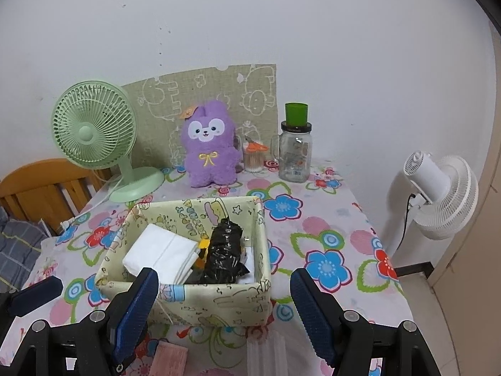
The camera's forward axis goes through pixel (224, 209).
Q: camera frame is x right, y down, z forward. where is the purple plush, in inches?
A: [-1.1, -6.3, 19.5]
